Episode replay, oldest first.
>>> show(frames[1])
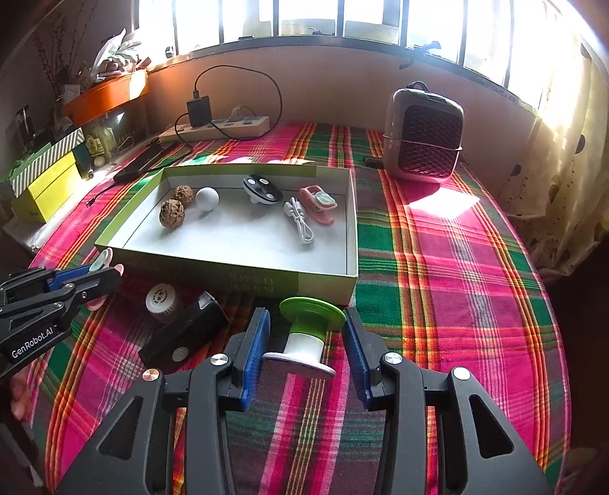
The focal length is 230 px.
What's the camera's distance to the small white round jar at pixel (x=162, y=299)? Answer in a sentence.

Relative to the camera, the small white round jar at pixel (x=162, y=299) sits at a depth of 14.8 centimeters.

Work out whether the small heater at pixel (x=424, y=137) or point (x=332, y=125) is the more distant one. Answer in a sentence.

Of the two, the small heater at pixel (x=424, y=137) and point (x=332, y=125), the farther is point (x=332, y=125).

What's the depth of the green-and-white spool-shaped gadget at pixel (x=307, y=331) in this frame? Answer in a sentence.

Judging by eye, the green-and-white spool-shaped gadget at pixel (x=307, y=331) is 10.2 centimeters from the camera.

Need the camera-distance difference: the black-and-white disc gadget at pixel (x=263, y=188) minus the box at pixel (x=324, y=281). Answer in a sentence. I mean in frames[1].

Along the optical axis, the black-and-white disc gadget at pixel (x=263, y=188) is offset behind the box at pixel (x=324, y=281) by 9.2 centimeters.

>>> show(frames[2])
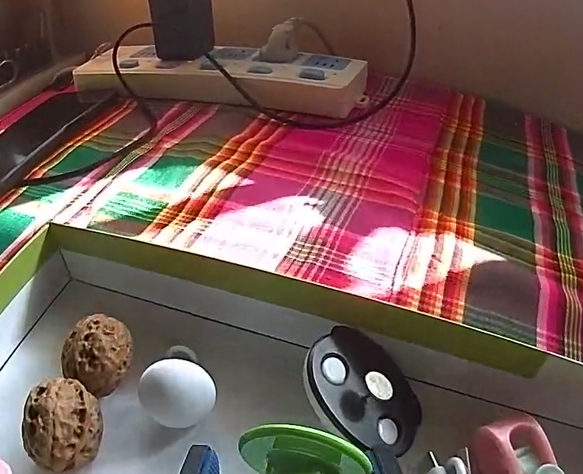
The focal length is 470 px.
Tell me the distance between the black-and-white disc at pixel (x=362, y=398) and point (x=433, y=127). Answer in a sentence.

A straight line from the black-and-white disc at pixel (x=362, y=398) to point (x=433, y=127) would be 25.4 centimeters long.

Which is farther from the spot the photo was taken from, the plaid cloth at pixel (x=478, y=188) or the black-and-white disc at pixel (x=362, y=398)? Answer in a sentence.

Comparing how far the plaid cloth at pixel (x=478, y=188) and the black-and-white disc at pixel (x=362, y=398) are from the camera, the farther is the plaid cloth.

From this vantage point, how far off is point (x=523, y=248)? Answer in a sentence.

The distance from the camera to point (x=523, y=248) is 23.3 centimeters.

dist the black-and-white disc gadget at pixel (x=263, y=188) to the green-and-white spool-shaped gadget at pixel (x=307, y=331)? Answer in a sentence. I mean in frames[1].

In the real scene, the black-and-white disc gadget at pixel (x=263, y=188) and the green-and-white spool-shaped gadget at pixel (x=307, y=331) are separated by 18.1 centimeters, point to point.

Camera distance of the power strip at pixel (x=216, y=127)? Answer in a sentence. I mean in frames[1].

The depth of the power strip at pixel (x=216, y=127) is 40.2 centimeters.

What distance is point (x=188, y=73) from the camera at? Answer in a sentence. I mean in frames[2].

Point (x=188, y=73) is at a depth of 35.6 centimeters.

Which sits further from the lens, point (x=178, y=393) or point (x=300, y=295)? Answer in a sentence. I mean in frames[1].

Comparing point (x=178, y=393) and point (x=300, y=295), the more distant object is point (x=300, y=295).

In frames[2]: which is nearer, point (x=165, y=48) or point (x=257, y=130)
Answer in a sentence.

Looking at point (x=165, y=48) and point (x=257, y=130), the camera sits closer to point (x=257, y=130).

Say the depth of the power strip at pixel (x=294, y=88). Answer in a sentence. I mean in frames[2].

The power strip at pixel (x=294, y=88) appears at a camera distance of 33.3 centimeters.

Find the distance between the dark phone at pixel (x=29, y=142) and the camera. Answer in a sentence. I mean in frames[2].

From the lens, the dark phone at pixel (x=29, y=142) is about 30.5 centimeters away.

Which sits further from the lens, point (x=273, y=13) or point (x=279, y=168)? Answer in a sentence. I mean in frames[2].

Of point (x=279, y=168) and point (x=273, y=13), the one sitting further away is point (x=273, y=13).

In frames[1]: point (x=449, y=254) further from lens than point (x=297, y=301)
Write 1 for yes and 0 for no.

1

